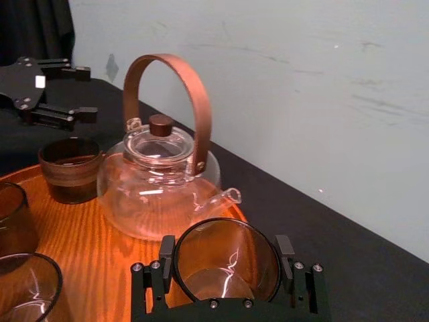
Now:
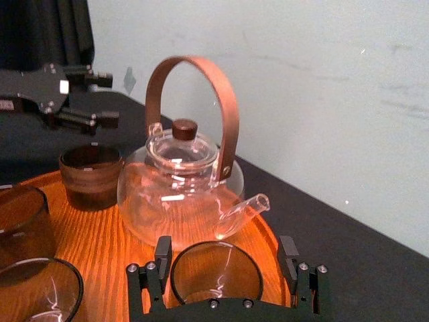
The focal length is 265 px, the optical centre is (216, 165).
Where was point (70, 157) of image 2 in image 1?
[49, 151]
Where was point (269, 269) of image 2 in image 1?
hidden
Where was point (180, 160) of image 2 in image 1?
[157, 156]
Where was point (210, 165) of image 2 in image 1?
[185, 160]
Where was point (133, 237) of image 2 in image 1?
[113, 228]
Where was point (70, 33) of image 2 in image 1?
[47, 17]
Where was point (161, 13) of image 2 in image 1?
[141, 0]
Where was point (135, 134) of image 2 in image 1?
[116, 124]
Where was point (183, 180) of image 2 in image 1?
[160, 174]
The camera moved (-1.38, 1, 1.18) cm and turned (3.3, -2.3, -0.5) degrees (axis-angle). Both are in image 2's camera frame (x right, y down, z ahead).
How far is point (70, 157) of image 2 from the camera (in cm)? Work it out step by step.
Same point in image 1: (49, 151)
Lens distortion: small
Corrected for the turn = (49, 151) rotated by (-3.3, 2.3, 0.5) degrees = (64, 165)
Parallax in y = 165 - 157 = 8 px, too small to triangulate
Depth by eye: about 31.6 cm
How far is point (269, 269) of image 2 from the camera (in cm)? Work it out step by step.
Same point in image 1: hidden, so can't triangulate
Depth by eye: about 26.7 cm
